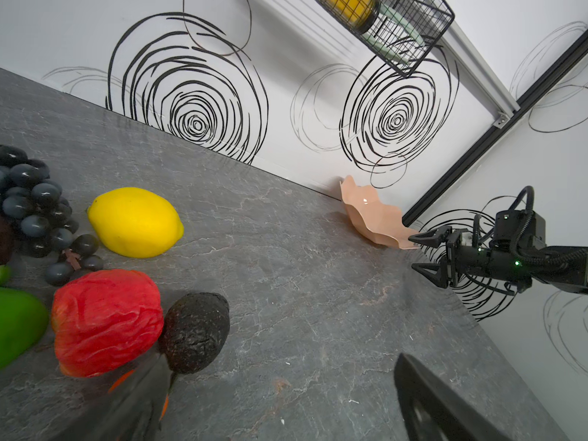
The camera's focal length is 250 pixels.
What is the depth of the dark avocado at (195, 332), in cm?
20.3
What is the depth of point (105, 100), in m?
0.465
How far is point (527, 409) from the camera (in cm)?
47.1
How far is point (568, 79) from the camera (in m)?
0.635
